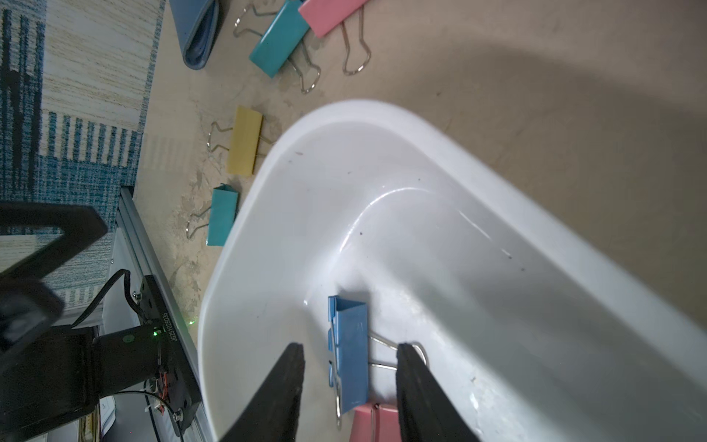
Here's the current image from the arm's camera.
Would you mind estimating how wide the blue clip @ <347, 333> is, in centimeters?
2.0 centimeters.
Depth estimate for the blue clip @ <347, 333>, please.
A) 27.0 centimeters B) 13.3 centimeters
B)
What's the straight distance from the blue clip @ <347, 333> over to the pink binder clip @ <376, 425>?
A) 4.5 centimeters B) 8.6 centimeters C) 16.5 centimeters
A)
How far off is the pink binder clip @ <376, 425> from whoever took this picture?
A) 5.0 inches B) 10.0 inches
A)
